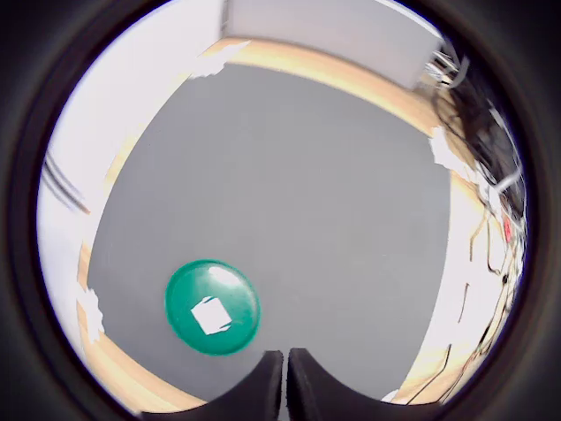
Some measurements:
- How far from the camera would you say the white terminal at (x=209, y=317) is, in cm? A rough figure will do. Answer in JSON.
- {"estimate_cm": 18}
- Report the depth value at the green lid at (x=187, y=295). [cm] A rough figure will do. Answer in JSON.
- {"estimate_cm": 19}
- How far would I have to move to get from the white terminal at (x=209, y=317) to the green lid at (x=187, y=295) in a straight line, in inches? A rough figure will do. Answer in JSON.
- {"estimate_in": 1}
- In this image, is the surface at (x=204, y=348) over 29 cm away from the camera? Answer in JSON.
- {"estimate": false}
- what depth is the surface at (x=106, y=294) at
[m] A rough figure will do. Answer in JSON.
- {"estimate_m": 0.18}
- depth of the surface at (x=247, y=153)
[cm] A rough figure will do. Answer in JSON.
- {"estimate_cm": 24}
